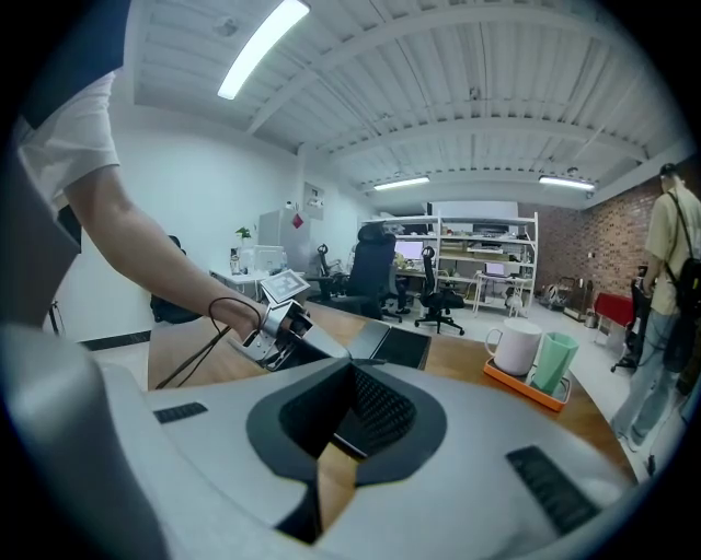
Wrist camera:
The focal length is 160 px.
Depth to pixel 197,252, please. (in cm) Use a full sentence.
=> In this image, the depth of pixel 197,252 is roughly 154.7 centimetres.
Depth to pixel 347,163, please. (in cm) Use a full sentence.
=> In this image, the depth of pixel 347,163 is roughly 305.5 centimetres.
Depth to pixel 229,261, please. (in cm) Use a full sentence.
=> In this image, the depth of pixel 229,261 is roughly 187.0 centimetres.
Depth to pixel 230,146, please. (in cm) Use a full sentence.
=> In this image, the depth of pixel 230,146 is roughly 159.0 centimetres.
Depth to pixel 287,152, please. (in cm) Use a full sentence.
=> In this image, the depth of pixel 287,152 is roughly 229.8 centimetres.
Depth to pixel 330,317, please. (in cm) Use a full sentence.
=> In this image, the depth of pixel 330,317 is roughly 64.3 centimetres.
